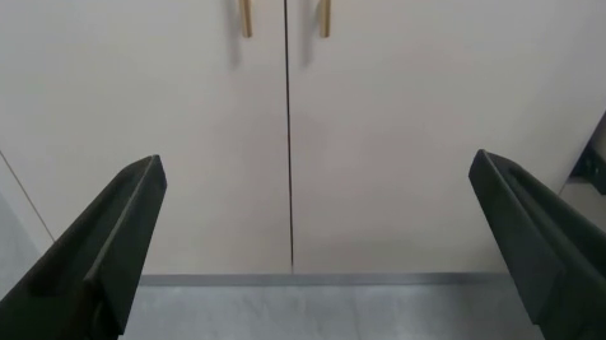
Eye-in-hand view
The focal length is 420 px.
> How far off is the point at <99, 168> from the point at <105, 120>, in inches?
I'd say 3.5 in.
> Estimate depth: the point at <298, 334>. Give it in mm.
Close to 810 mm.
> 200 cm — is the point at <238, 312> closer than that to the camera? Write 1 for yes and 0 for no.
1
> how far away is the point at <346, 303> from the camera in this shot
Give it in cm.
Estimated at 85.9 cm.
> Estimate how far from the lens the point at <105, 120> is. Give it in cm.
Maybe 51.4 cm.
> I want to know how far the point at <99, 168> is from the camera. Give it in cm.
I'd say 56.8 cm.
